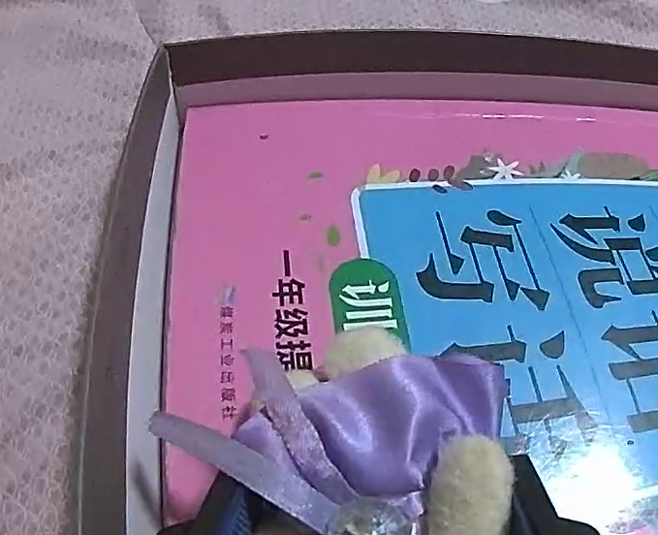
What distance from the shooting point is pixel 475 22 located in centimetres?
25.6

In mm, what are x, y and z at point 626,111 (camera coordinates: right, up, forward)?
(127, 70, 229)

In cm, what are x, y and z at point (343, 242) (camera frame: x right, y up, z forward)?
(0.4, 0.7, 18.0)

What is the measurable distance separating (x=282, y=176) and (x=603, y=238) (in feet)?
0.357

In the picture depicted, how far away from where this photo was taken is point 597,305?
0.167m

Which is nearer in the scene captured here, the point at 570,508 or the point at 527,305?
the point at 570,508

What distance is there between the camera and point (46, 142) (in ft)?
0.650

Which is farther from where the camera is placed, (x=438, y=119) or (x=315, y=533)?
(x=438, y=119)

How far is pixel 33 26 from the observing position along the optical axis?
240 mm

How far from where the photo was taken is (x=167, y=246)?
17.7cm

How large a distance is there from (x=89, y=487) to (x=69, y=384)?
0.049 metres

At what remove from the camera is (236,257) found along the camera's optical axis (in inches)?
6.90

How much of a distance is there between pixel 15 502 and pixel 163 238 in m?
0.087

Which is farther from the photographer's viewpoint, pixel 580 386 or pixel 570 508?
pixel 580 386

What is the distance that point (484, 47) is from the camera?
21.3cm

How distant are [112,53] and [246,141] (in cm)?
8.4

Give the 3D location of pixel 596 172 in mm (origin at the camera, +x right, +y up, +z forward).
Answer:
(99, 37, 205)

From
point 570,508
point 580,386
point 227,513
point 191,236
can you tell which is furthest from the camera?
point 191,236

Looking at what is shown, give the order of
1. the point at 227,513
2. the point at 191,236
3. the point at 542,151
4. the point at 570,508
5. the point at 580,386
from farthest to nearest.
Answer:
the point at 542,151
the point at 191,236
the point at 580,386
the point at 570,508
the point at 227,513

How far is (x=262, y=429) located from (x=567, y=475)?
80mm

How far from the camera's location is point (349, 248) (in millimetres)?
179

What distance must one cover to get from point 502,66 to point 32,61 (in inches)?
7.70

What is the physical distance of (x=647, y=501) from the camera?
128 millimetres
